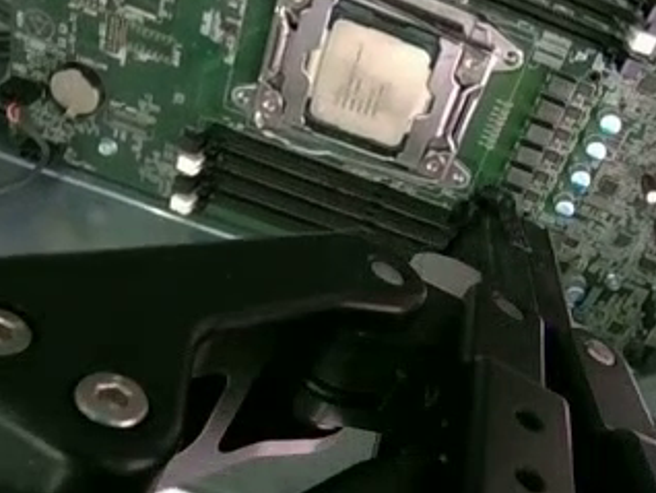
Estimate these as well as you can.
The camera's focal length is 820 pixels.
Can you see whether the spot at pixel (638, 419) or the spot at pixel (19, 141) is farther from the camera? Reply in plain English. the spot at pixel (19, 141)
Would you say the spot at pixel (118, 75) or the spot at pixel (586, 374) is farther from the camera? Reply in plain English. The spot at pixel (118, 75) sits farther back.
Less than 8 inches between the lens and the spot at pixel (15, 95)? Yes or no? No.
